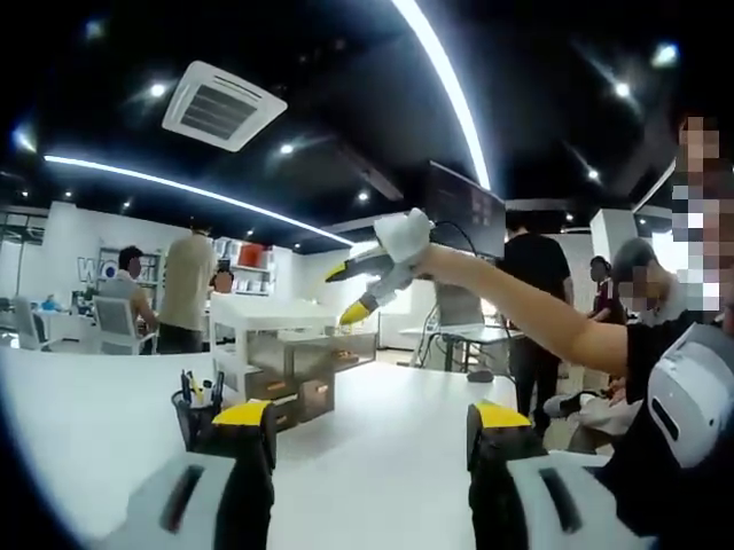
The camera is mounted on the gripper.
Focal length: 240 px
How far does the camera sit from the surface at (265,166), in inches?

112.6

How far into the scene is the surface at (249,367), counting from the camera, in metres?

0.330

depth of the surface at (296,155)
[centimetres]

271.0

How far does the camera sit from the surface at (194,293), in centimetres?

134.5

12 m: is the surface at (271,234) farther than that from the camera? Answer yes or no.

no

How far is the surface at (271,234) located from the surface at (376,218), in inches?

101.8

